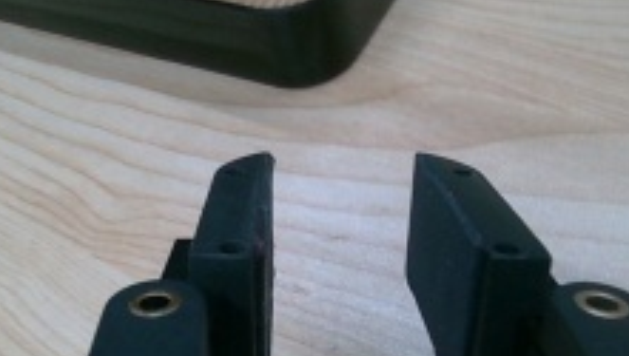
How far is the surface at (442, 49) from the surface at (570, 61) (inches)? Around 1.4 in.
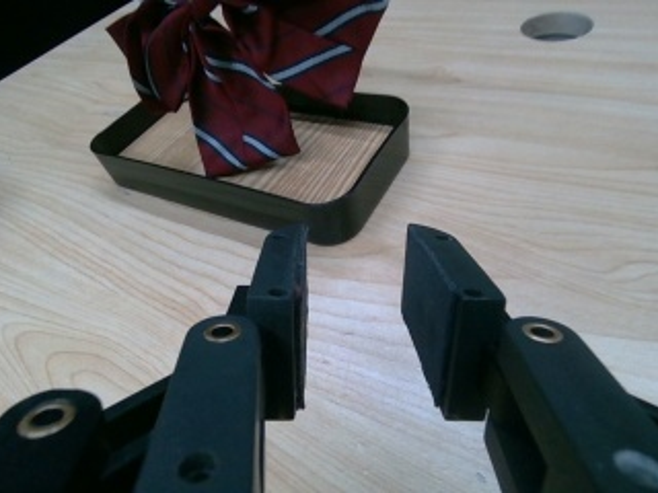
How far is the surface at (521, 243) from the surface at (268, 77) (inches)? Around 6.2 in.
